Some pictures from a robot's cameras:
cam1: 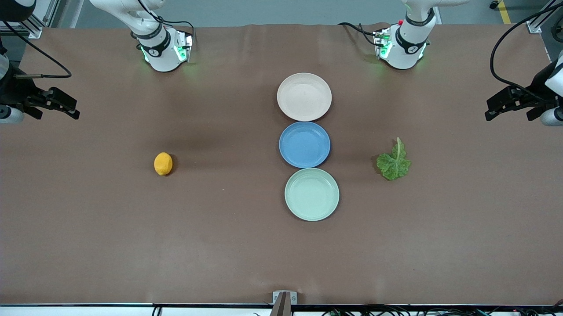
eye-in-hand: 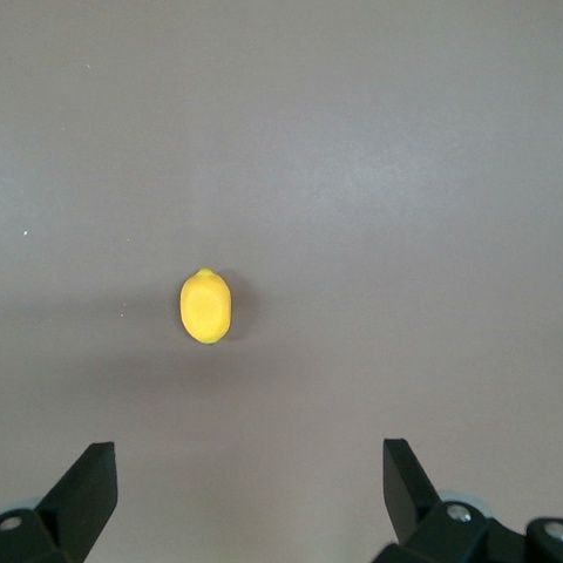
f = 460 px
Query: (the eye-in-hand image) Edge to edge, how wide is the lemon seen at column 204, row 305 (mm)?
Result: Maybe 60mm.
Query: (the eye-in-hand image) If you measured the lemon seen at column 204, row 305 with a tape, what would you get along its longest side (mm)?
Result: Probably 92mm.
